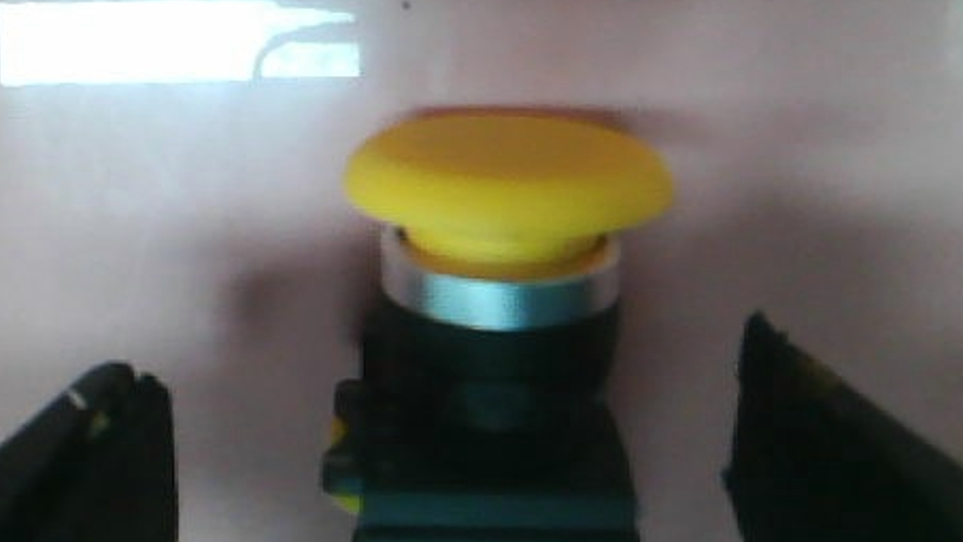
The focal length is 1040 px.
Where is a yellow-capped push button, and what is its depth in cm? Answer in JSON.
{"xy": [498, 194], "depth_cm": 11.3}
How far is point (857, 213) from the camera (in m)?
0.148
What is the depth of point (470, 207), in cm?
11.3
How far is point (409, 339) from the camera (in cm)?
11.8
